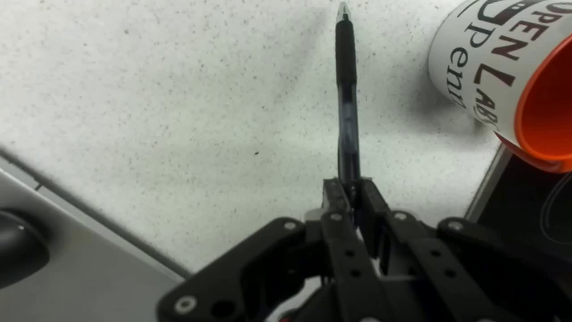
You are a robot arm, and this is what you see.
Which object, the white speckled table located at column 179, row 111 or the white mug cup located at column 487, row 58, has more distance to the camera?
Answer:
The white speckled table is more distant.
Which sits further from the lens, the point at column 234, row 121 or the point at column 466, row 224?
Answer:
It would be the point at column 234, row 121.
Measure the white speckled table located at column 179, row 111 to the point at column 175, row 169, straight line. [cm]
Answer:
Best guess: 5.3 cm.
Quick one: depth of the point at column 452, row 234? [cm]
Answer:
Depth: 11.5 cm.
Depth reading at the point at column 175, row 169? [cm]
Answer:
That's 27.7 cm.
Find how much deeper the point at column 147, row 268 is than the point at column 431, row 66 in this image. [cm]
Answer:
5.5 cm more distance.
Depth estimate for the point at column 69, row 309, please. [cm]
Answer:
Depth: 32.3 cm.
